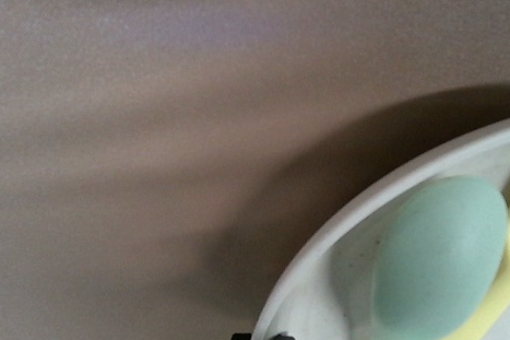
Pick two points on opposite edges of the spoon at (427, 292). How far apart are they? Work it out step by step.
Real size ≈ 3.4 cm
Edge pixels: (374, 278), (477, 306)
Apparent size = √((477 - 374)² + (306 - 278)²) = 107 px
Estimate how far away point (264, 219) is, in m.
0.134
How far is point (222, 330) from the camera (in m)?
0.167
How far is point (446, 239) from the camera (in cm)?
11.9
